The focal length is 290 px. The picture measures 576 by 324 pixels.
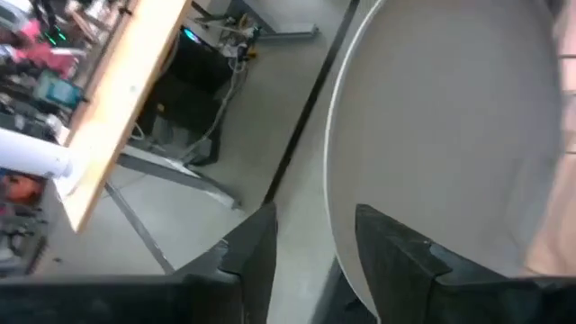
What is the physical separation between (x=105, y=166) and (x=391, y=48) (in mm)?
1335

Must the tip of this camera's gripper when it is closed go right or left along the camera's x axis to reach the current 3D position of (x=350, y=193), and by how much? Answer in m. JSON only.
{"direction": "right", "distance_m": 0.023}

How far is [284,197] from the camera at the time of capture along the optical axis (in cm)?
161.2

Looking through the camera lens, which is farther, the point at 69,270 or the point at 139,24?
the point at 69,270

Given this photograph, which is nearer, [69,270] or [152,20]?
[152,20]

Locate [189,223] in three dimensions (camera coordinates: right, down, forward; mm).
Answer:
(-697, 406, 2006)

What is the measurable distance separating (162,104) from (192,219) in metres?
0.78

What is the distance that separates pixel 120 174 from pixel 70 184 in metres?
1.76

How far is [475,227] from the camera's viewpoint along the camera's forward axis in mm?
236

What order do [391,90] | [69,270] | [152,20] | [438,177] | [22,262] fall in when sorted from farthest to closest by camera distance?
[22,262] > [69,270] > [152,20] > [438,177] > [391,90]

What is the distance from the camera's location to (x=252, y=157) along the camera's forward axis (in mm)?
1850

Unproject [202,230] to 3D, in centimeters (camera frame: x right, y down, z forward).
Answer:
(-57.7, 43.1, 189.8)

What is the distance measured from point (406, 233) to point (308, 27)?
6.594 ft

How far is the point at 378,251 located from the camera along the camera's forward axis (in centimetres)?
8.3

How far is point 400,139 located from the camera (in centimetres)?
18.5

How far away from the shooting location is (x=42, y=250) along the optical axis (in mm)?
3725

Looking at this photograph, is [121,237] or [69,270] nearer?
[121,237]

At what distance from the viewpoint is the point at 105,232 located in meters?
2.83

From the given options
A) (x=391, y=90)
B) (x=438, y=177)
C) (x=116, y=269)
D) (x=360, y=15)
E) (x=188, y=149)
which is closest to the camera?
(x=391, y=90)

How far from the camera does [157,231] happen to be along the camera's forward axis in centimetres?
223.9

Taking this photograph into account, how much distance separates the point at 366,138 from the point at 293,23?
6.826 feet

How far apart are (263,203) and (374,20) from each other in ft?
5.15

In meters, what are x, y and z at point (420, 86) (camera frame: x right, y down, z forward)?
(0.082, -0.049, 0.183)

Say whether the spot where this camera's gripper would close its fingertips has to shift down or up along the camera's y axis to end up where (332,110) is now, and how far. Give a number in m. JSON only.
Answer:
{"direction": "up", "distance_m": 0.046}

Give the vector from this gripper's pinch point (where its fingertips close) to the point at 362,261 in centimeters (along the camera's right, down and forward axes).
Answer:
(1.4, 1.3, -1.3)

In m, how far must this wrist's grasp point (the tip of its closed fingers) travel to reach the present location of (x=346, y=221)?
0.06

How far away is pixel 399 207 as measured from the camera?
0.626ft
